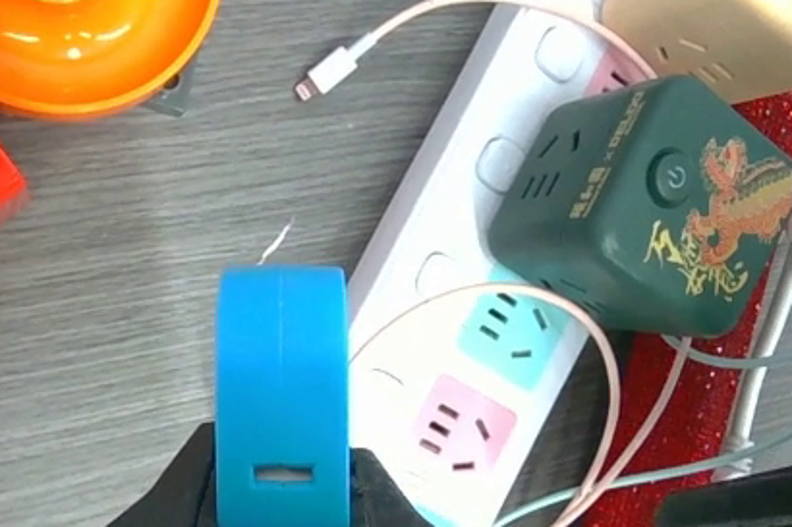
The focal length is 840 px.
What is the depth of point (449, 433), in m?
0.27
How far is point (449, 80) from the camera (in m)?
0.29
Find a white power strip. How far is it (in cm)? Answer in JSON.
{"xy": [456, 381], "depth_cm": 27.1}
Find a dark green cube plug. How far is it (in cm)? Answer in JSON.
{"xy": [655, 192], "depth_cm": 21.4}
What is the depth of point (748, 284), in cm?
22.8
